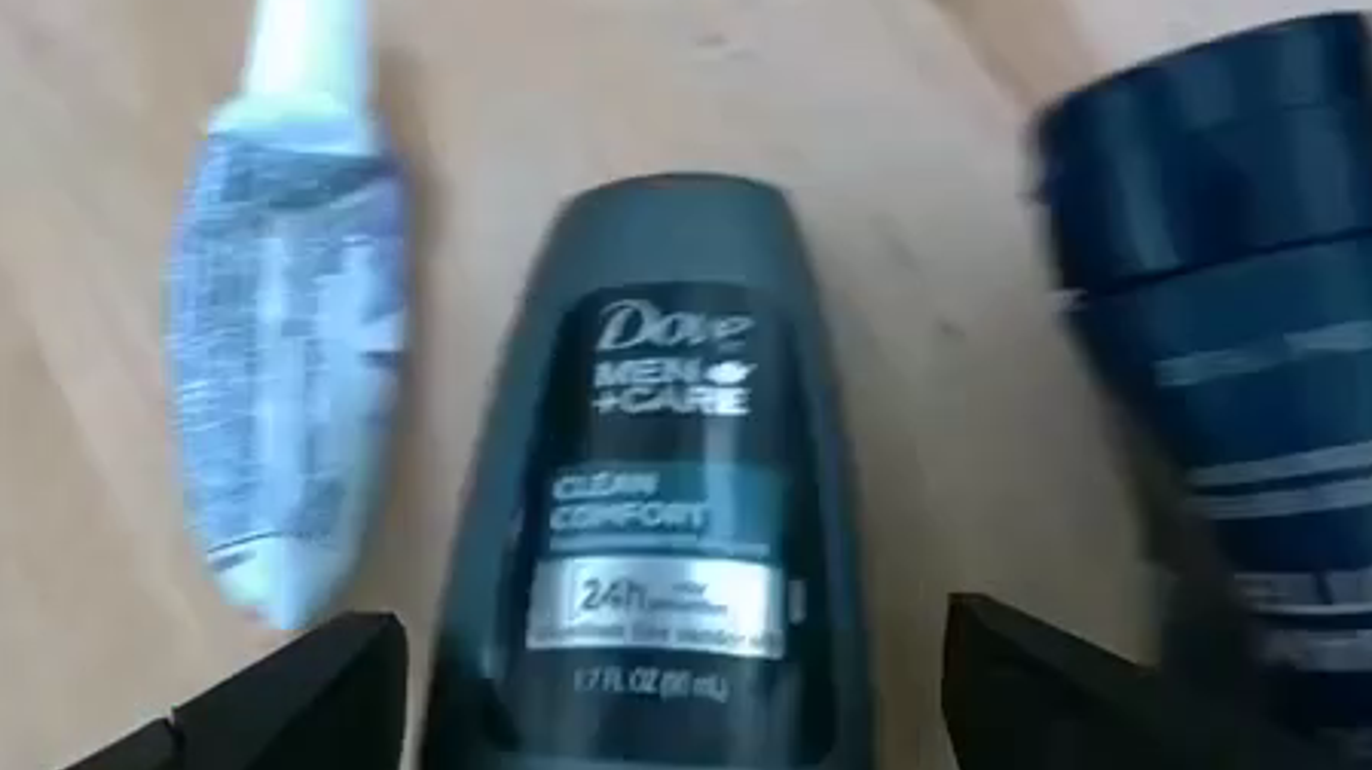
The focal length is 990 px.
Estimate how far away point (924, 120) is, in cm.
12.8
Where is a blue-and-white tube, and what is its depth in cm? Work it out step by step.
Position in the image: (294, 297)
Edge pixels: (166, 299), (407, 299)
Size in the image = 407 - 166 = 241 px
Real size: about 3.2 cm
Distance = focal length * real size / size in the image = 990 * 3.2 / 241 = 13.1 cm
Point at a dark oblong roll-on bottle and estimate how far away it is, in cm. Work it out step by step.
Position in the image: (652, 551)
Edge pixels: (444, 585), (860, 585)
Size in the image = 860 - 444 = 416 px
Real size: about 4.3 cm
Distance = focal length * real size / size in the image = 990 * 4.3 / 416 = 10.2 cm
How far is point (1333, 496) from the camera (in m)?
0.078
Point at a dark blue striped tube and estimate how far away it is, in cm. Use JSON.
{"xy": [1263, 355], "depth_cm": 8.1}
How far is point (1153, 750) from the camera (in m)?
0.072
